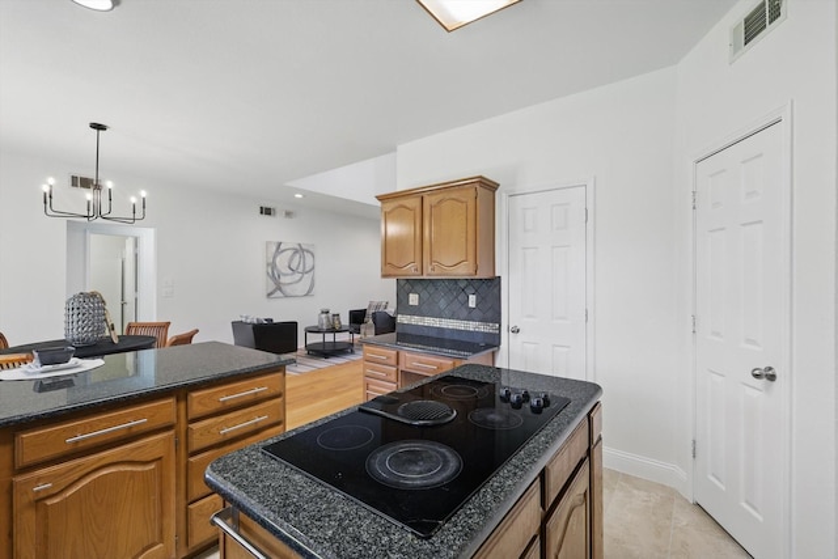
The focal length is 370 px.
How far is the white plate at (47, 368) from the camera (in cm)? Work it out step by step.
Edges: (23, 366), (81, 363)
True span ≈ 27.0 cm
Apparent span = √((81 - 23)² + (366 - 363)²) = 58 px
Distance = focal length × true span / apparent span = 370 × 27.0 / 58 = 172.2 cm
